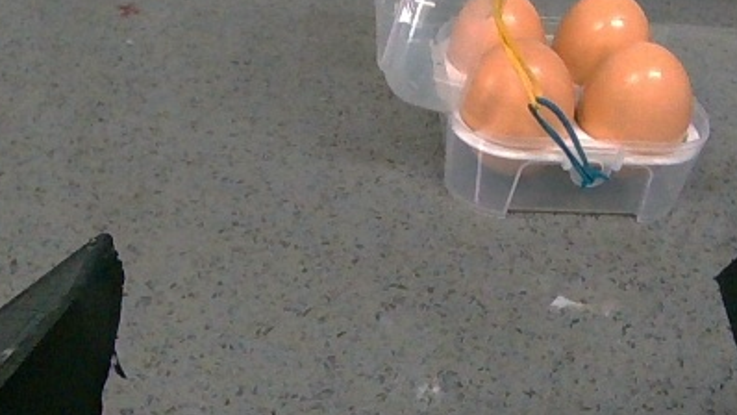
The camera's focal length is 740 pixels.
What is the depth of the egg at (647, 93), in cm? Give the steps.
True size ≈ 3.7 cm
Edge pixels: (585, 86), (690, 98)
Size in pixels = √((690 − 585)² + (98 − 86)²) = 106 px
Depth = focal length × true size ÷ size in pixels = 740 × 3.7 ÷ 106 = 25.8 cm
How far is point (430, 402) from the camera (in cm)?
21.3
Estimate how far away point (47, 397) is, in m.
0.08
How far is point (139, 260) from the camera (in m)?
0.26
